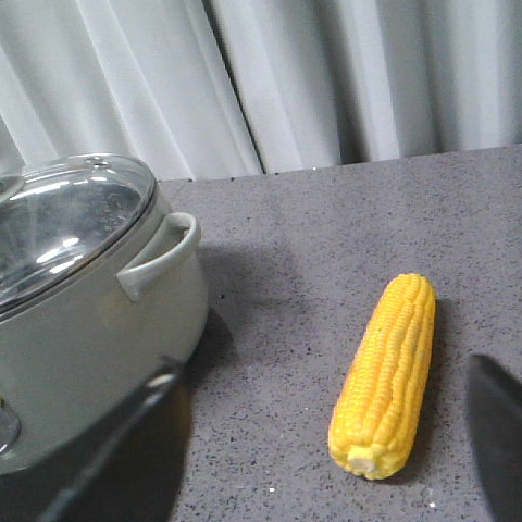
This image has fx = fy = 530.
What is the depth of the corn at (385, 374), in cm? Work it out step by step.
Physical size ≈ 4.7 cm
Edges: (351, 365), (425, 385)
Size in pixels = sqrt((425 - 351)^2 + (385 - 365)^2) = 77 px
Distance = focal length * physical size / size in pixels = 530 * 4.7 / 77 = 32.4 cm
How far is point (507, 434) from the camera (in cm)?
9.3
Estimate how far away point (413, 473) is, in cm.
31.7
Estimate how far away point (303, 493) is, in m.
0.322
